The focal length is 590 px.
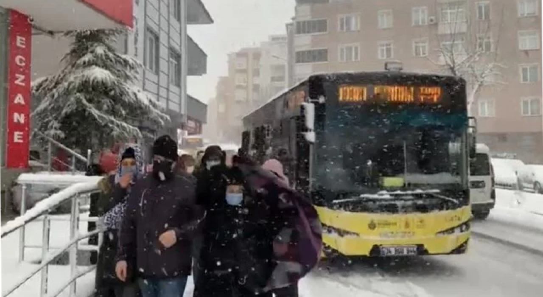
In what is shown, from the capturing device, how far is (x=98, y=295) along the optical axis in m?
5.26

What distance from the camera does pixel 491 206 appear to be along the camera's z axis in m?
16.1

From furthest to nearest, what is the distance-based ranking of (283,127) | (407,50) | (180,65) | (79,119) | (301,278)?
(407,50), (180,65), (79,119), (283,127), (301,278)

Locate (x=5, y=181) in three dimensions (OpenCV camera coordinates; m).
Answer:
(-4.99, 0.62, 11.09)

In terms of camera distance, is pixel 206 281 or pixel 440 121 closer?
pixel 206 281

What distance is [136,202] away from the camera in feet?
13.6

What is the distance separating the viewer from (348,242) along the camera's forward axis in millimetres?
8328

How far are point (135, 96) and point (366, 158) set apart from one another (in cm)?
804

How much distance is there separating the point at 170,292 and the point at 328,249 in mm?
4503

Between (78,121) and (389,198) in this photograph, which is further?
(78,121)

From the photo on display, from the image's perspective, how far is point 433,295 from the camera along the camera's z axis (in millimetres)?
7352

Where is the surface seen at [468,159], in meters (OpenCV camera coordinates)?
(2.97, 0.16, 8.93)

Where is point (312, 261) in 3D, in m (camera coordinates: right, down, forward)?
(0.26, 0.71, 3.69)

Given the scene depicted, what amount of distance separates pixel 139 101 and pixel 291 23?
154ft

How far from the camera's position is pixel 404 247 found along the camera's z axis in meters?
8.35

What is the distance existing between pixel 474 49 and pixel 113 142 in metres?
29.9

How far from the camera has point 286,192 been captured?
3.91m

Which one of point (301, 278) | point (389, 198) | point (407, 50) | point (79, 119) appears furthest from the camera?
point (407, 50)

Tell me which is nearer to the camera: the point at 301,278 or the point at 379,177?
the point at 301,278

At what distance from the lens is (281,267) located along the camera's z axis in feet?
12.6

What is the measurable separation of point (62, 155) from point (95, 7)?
579 centimetres

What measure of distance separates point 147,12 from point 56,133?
11110 mm

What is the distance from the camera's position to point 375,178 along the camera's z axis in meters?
8.49
